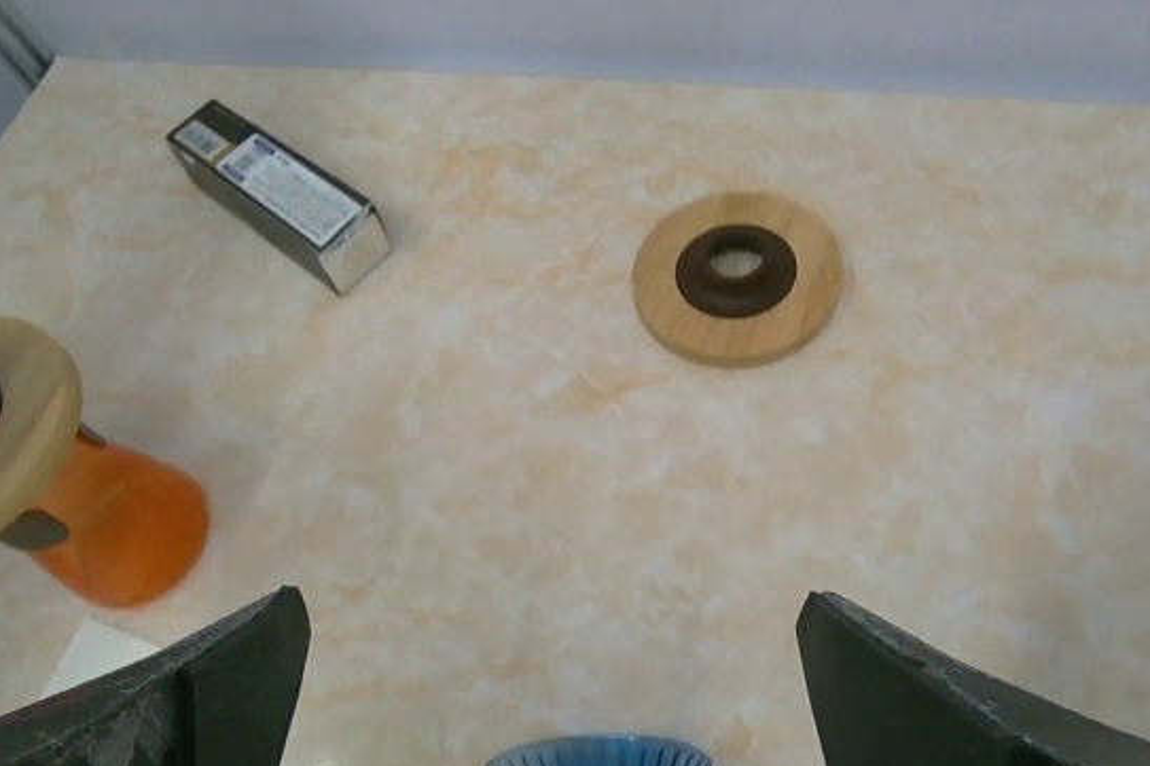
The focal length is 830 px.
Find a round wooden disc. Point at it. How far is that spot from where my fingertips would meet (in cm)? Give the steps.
Where the fingertips would meet: at (552, 608), depth ~ 14.9 cm
Round wooden disc: at (712, 339), depth ~ 46.5 cm
Forward = object depth - fingertip depth = 46.5 - 14.9 = 31.6 cm
Right of the fingertips ~ 8.1 cm
Down from the fingertips ~ -10.7 cm
Total distance = sqrt(forward**2 + right**2 + down**2) = sqrt(31.6**2 + 8.1**2 + (-10.7)**2) = 34.3 cm
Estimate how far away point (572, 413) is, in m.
0.47
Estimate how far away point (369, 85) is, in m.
0.63
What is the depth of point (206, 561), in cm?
47.6
